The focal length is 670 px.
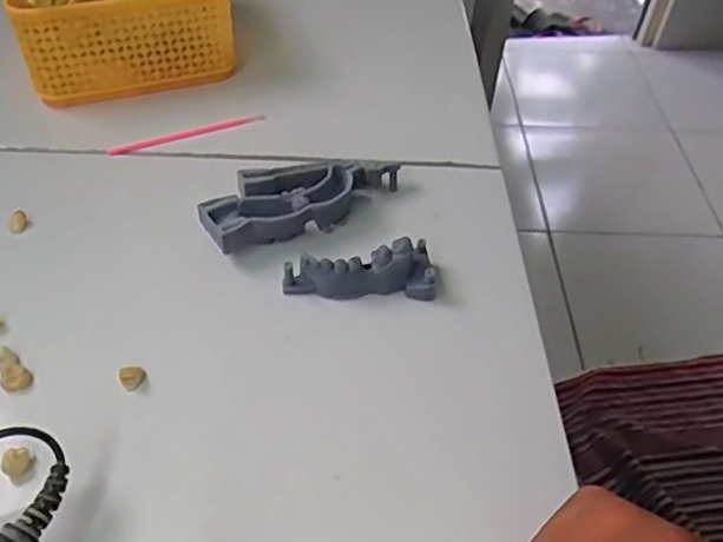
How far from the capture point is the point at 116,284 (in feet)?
1.058

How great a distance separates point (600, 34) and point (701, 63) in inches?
10.95

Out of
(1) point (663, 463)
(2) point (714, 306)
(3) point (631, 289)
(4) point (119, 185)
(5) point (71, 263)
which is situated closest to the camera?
(5) point (71, 263)

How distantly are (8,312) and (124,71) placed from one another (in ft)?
0.583

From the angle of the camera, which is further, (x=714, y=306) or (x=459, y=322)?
(x=714, y=306)

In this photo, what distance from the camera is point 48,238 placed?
0.342 meters

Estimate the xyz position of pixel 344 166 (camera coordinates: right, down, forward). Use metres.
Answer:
(-0.009, -0.056, 0.363)

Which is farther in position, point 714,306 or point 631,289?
point 631,289

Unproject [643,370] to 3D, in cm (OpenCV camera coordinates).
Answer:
(51.0, 18.0, 121.6)

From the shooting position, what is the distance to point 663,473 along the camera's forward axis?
1.097m

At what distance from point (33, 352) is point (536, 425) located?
8.69 inches

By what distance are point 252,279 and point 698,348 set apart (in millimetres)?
1475

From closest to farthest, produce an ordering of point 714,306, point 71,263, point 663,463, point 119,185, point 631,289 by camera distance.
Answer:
point 71,263 → point 119,185 → point 663,463 → point 714,306 → point 631,289

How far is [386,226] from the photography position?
14.24 inches

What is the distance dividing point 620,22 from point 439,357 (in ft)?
6.766

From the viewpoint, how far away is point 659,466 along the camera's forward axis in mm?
1103

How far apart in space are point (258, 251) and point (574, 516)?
196 millimetres

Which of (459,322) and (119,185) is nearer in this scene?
(459,322)

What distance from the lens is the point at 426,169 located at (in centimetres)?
39.3

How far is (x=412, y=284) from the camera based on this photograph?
0.324 metres

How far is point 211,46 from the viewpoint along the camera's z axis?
1.392ft

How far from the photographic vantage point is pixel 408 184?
0.384 meters

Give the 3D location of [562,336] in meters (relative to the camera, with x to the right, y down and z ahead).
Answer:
(0.368, 0.120, 1.233)
